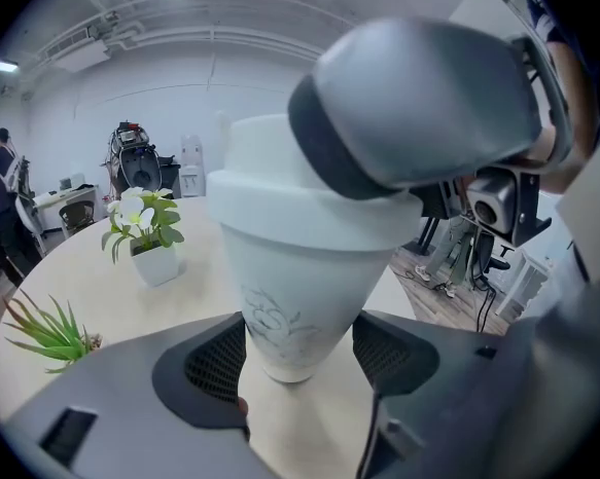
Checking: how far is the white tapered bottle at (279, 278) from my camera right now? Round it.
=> The white tapered bottle at (279, 278) sits about 4 centimeters away.
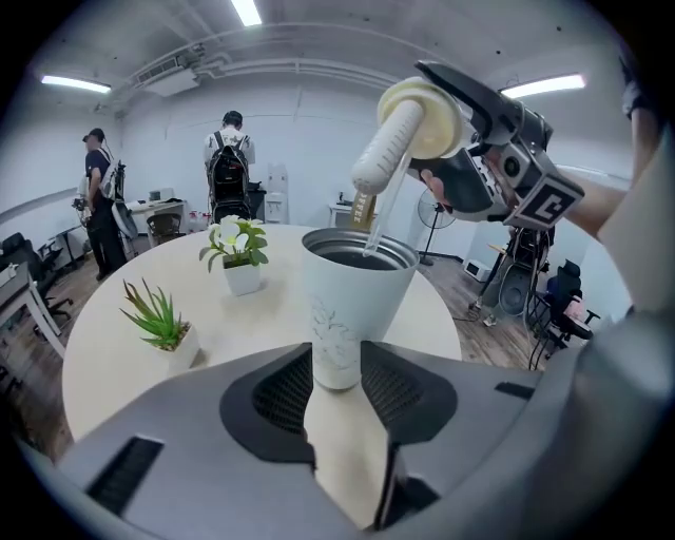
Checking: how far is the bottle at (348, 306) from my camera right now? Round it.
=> The bottle at (348, 306) sits about 9 centimeters away.
